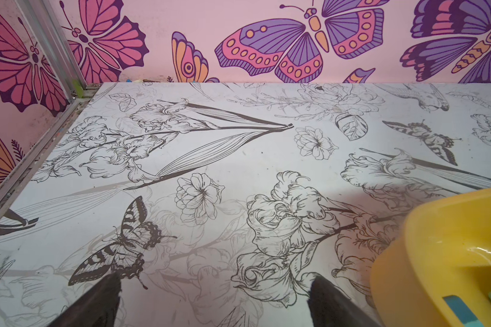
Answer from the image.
To grasp the yellow tray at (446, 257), the jaws have to slide right.
